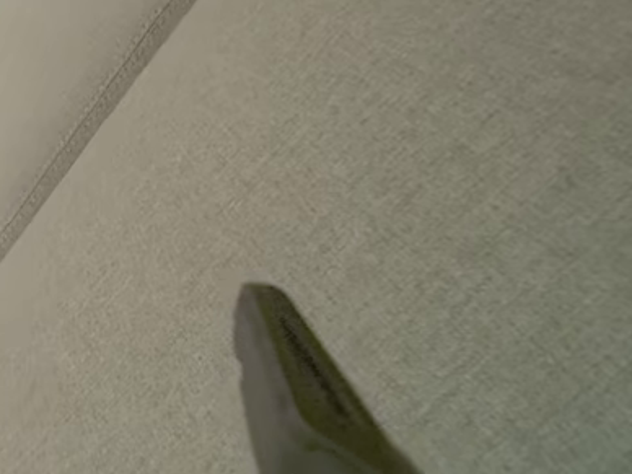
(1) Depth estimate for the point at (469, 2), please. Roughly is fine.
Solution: 10 inches
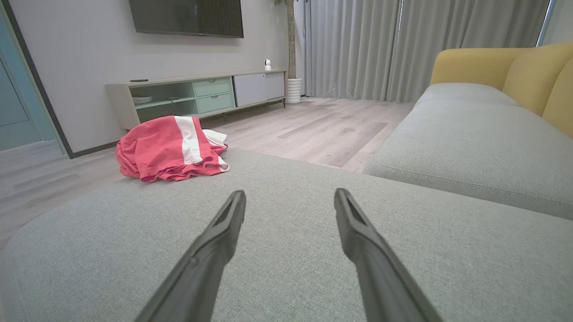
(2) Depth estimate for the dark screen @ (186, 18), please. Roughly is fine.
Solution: 79 inches
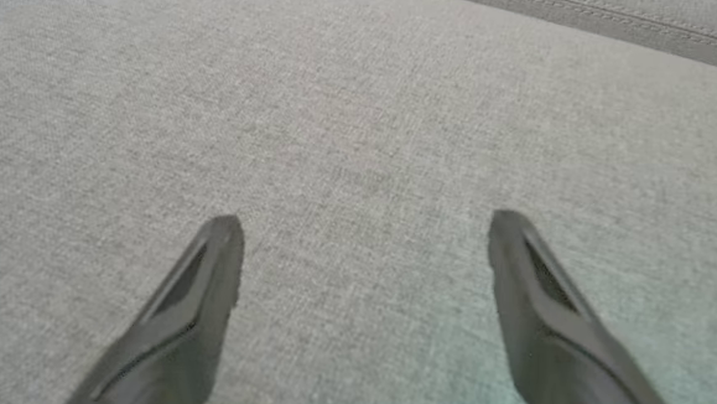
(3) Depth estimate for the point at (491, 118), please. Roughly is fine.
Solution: 7 inches
